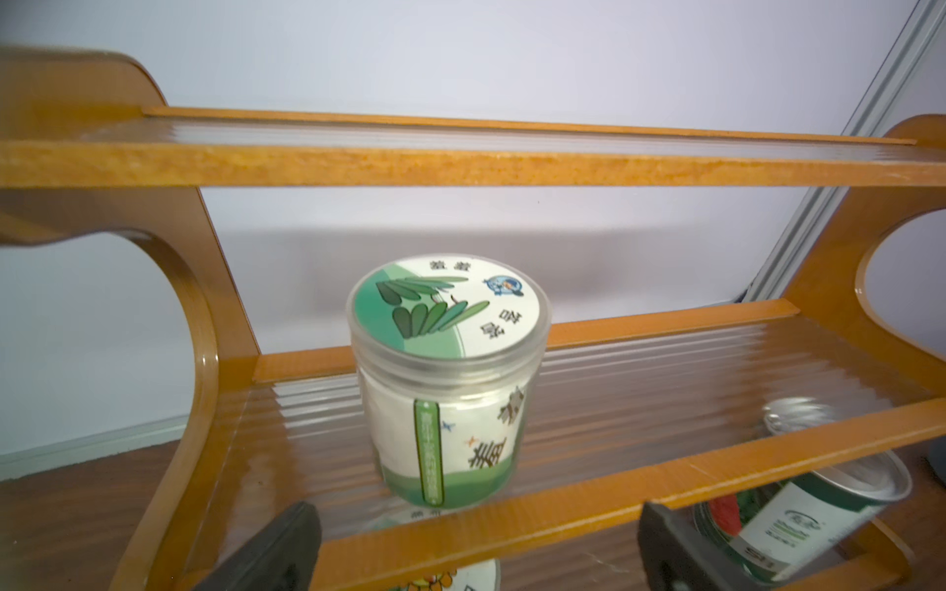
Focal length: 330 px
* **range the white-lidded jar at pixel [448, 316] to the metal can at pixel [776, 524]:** 27.5cm.
